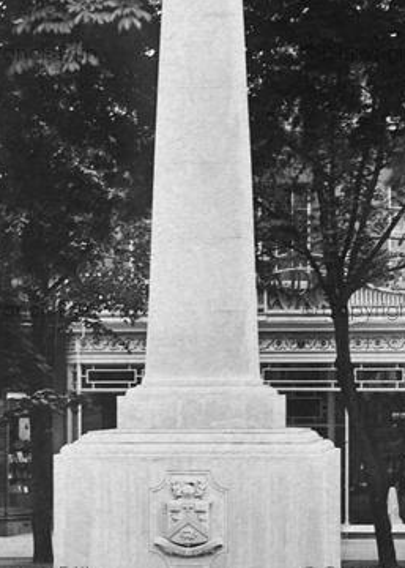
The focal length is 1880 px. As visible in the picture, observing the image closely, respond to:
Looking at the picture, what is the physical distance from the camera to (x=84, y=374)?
41941 millimetres

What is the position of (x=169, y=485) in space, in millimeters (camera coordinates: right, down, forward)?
(-239, 1454, 13558)

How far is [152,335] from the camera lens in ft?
46.1

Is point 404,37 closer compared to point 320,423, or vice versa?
point 404,37

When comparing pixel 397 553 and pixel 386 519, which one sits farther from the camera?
pixel 397 553

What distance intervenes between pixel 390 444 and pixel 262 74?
52.7 ft

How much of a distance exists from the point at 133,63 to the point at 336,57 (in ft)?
12.8

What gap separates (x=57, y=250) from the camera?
2938 centimetres

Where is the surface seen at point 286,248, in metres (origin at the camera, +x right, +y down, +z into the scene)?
(1.40, -0.60, 31.54)

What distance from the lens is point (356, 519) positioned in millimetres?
40654

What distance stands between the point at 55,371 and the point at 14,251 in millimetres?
7935

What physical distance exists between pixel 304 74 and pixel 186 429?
13.4 meters

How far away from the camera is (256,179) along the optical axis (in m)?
29.9

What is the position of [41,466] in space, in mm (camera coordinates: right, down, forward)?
(-2867, 3246, 33422)

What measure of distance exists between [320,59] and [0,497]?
59.5 ft

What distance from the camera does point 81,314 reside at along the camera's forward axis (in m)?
34.5

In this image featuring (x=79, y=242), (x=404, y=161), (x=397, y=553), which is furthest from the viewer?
(x=397, y=553)

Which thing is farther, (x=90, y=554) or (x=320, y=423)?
(x=320, y=423)

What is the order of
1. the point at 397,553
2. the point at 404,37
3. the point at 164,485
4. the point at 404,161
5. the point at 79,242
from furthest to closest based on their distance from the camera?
the point at 397,553, the point at 79,242, the point at 404,37, the point at 404,161, the point at 164,485

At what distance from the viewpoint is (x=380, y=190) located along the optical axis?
3287 centimetres

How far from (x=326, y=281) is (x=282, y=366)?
32.6 ft

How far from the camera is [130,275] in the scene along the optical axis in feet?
113

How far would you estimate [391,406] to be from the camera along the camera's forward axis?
4082 cm
